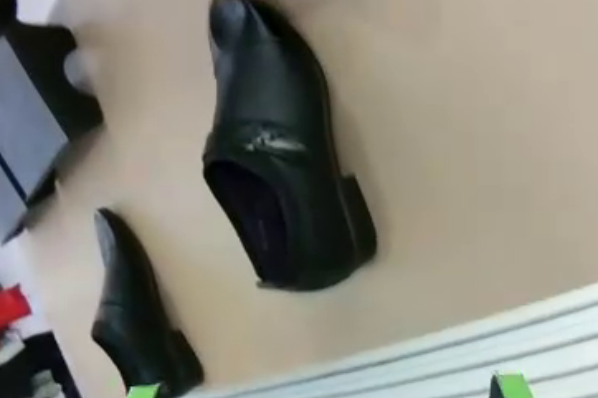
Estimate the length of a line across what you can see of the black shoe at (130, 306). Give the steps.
True span ≈ 9.4 cm
Endpoints: (93, 325), (159, 293)
Span in pixels = √((159 − 93)² + (325 − 293)²) = 73 px
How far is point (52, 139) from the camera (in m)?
0.724
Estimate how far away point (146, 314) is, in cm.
71.9
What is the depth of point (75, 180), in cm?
85.5
